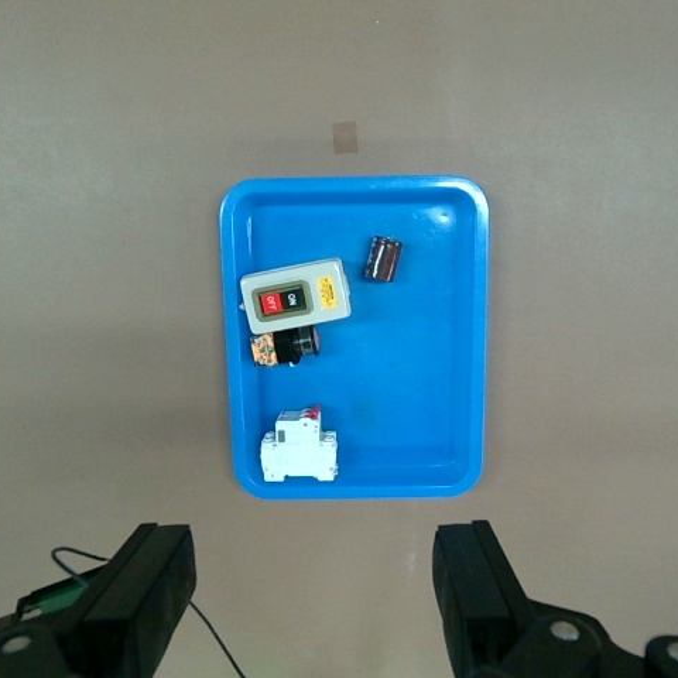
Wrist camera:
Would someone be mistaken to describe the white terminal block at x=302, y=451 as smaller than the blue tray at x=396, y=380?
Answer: No
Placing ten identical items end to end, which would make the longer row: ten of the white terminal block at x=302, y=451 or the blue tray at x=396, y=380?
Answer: The blue tray
